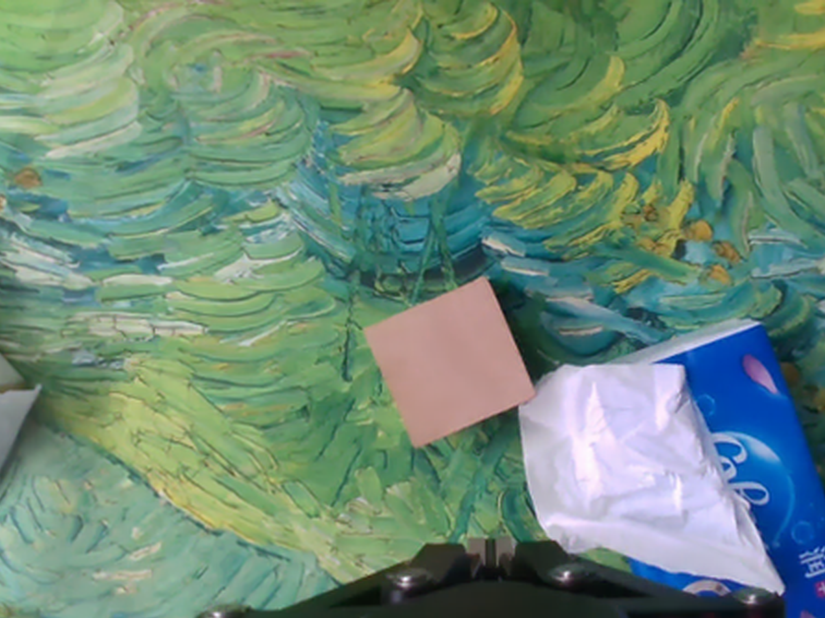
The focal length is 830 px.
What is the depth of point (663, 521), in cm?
38.4
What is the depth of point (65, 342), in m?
0.42
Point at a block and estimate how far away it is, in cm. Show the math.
Position in the image: (445, 347)
Edge pixels: (390, 388), (512, 336)
Size in the image = √((512 − 390)² + (388 − 336)²) = 133 px
True size ≈ 5.9 cm
Depth = focal length × true size ÷ size in the image = 830 × 5.9 ÷ 133 = 36.8 cm
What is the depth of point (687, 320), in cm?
42.4
